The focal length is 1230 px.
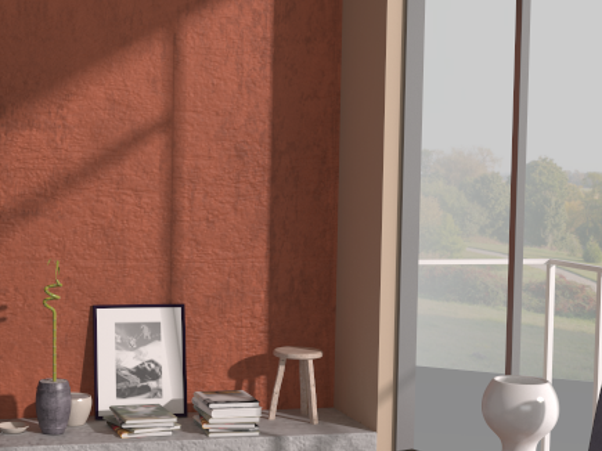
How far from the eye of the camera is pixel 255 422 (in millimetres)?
5951

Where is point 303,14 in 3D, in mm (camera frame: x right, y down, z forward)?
(11, -1062, 6203)

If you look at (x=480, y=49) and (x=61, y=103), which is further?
(x=480, y=49)

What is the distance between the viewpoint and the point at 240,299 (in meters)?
6.18

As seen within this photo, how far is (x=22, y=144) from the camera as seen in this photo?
19.0 ft

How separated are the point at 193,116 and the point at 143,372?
128 cm

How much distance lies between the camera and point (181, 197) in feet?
19.9

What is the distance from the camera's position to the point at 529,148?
22.4 meters

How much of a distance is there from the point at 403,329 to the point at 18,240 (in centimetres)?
188

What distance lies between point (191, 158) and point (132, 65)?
0.54 m

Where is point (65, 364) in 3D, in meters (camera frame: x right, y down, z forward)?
(-1.15, 0.68, 5.91)

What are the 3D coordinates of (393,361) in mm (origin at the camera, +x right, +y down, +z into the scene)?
(431, 640, 5840)

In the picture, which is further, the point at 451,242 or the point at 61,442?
the point at 451,242

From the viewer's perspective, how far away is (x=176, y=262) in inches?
239

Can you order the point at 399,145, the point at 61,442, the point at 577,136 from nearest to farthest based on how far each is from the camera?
the point at 61,442
the point at 399,145
the point at 577,136

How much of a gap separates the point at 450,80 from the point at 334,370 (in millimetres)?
17059

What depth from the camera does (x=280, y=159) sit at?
6209 millimetres

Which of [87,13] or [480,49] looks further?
[480,49]

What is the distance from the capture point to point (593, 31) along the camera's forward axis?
21971 millimetres

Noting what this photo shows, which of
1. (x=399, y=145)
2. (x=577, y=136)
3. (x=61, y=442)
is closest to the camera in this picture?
(x=61, y=442)

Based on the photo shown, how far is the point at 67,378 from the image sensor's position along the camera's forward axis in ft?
19.4

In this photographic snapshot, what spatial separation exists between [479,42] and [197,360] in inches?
686

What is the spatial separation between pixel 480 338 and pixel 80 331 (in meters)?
17.6
